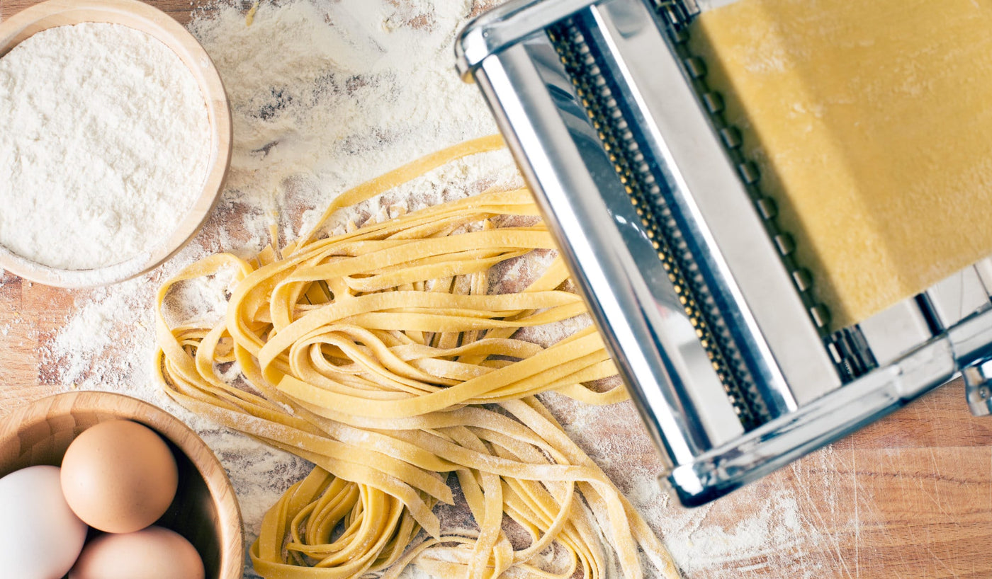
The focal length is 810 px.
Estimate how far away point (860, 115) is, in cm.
26.6
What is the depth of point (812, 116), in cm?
26.4
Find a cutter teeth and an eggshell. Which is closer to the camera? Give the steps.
Cutter teeth: pixel (659, 218), depth ≈ 27.0 cm
Eggshell: pixel (119, 476), depth ≈ 33.3 cm
Comparison: 27.0 < 33.3
Closer to the camera: cutter teeth
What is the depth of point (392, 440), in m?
0.41
